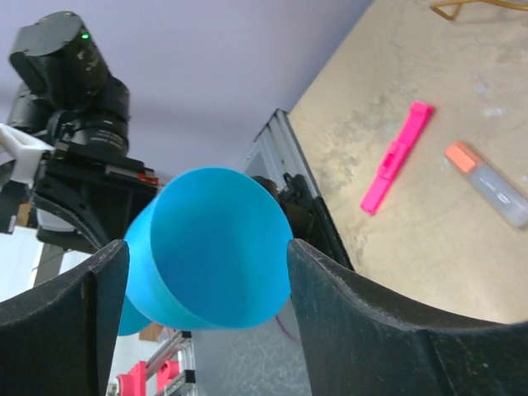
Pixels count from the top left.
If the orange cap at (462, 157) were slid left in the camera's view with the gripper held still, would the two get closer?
yes

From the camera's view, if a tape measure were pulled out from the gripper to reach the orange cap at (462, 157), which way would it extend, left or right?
right

